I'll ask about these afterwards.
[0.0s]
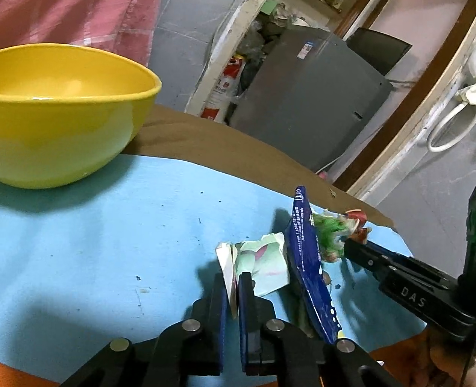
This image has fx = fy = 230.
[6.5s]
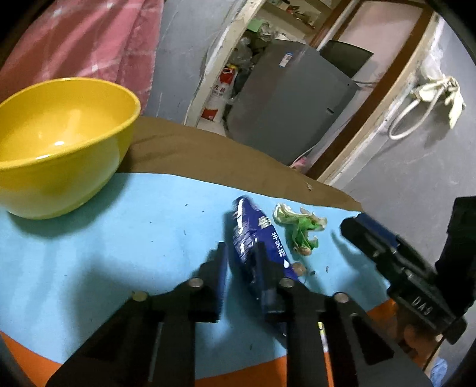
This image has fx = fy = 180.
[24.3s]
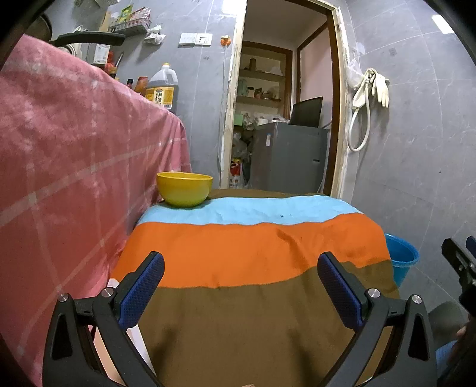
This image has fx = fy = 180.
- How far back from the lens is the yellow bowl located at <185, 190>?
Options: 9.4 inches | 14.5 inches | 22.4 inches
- 14.5 inches
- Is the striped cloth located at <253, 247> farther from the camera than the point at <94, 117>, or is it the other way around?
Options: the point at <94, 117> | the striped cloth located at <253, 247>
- the striped cloth located at <253, 247>
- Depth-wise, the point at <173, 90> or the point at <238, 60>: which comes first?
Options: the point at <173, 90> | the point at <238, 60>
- the point at <173, 90>
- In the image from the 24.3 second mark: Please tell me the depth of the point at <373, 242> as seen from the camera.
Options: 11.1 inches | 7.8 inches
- 11.1 inches
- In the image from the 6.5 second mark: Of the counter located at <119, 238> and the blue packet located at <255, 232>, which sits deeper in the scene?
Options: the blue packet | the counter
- the blue packet
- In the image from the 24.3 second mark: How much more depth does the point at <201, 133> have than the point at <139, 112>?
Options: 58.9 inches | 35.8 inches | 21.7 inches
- 21.7 inches
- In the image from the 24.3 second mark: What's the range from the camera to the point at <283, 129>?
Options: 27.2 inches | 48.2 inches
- 48.2 inches
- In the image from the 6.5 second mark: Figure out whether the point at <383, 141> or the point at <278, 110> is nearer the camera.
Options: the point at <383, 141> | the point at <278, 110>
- the point at <383, 141>
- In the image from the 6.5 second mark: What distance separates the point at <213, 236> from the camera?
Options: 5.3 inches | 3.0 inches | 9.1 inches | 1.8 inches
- 5.3 inches
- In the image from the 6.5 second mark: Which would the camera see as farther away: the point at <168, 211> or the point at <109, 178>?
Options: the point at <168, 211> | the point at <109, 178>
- the point at <168, 211>
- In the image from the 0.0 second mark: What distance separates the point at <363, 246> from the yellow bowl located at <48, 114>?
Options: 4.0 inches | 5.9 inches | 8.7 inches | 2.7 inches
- 8.7 inches
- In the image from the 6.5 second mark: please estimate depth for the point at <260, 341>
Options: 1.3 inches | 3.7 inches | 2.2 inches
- 3.7 inches
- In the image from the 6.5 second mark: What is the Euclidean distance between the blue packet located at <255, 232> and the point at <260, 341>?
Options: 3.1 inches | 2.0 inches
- 3.1 inches
